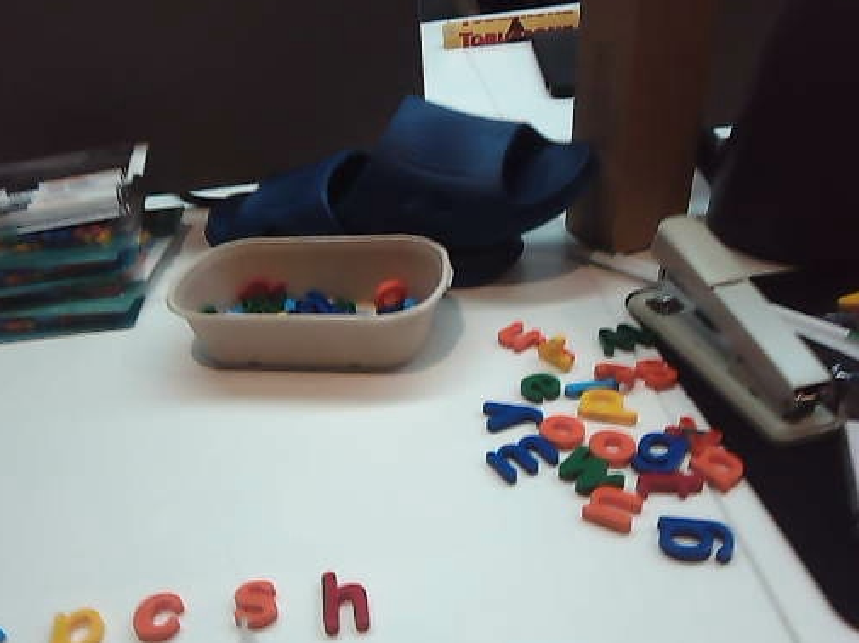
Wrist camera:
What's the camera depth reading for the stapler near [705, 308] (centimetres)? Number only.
45.3
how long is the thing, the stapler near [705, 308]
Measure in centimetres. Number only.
14.9
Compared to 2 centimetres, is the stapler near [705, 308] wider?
Yes
